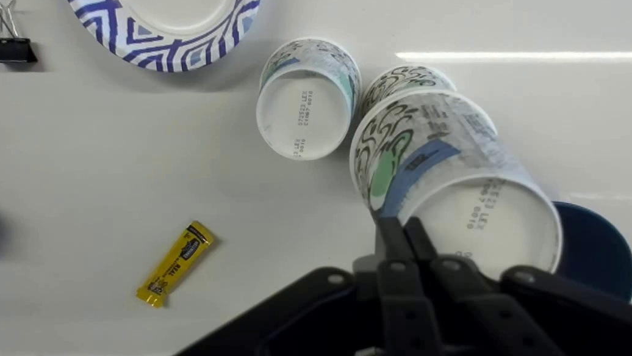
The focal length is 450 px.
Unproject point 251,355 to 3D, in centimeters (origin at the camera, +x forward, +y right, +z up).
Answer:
(9.1, -1.3, -3.6)

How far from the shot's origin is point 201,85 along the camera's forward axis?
395 mm

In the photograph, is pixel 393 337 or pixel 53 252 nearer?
pixel 393 337

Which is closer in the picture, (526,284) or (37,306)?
(526,284)

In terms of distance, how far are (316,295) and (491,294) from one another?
42 millimetres

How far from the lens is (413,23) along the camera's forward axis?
0.373 m

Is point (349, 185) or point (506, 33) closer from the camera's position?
point (506, 33)

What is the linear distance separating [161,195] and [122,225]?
54 mm

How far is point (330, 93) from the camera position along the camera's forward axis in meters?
0.287

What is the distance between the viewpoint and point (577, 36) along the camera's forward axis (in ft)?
1.218

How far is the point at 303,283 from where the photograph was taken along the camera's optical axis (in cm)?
11.8

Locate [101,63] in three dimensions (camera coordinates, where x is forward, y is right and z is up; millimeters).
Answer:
(391, -184, 99)

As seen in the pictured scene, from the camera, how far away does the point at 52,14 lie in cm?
37.9

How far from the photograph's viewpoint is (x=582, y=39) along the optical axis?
0.372m

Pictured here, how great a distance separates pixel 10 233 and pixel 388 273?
46.2 centimetres

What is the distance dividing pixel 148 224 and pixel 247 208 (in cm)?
10.0

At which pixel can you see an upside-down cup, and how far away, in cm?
[492, 222], 17.5 cm

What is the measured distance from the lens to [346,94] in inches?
11.30
